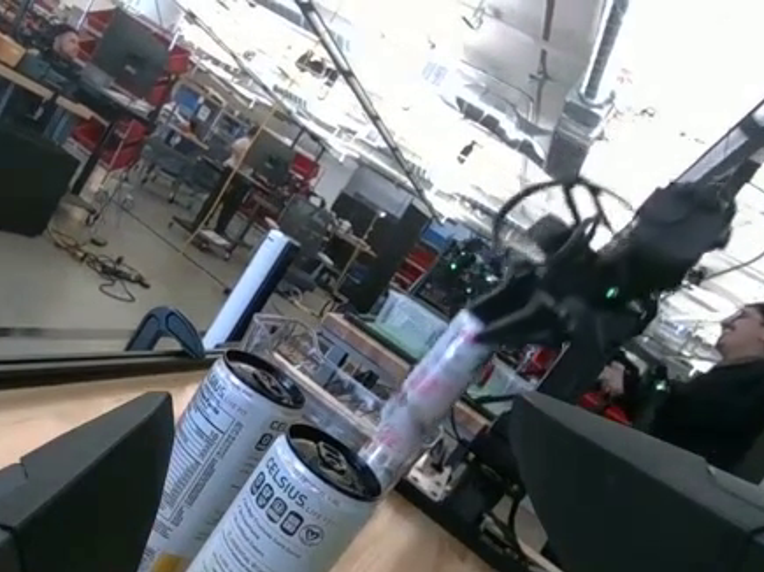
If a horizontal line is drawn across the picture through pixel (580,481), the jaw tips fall above it.
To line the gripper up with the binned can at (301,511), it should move 10 mm left and 111 mm down.
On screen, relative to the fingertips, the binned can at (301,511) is lower.
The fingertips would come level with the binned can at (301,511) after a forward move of 113 mm.
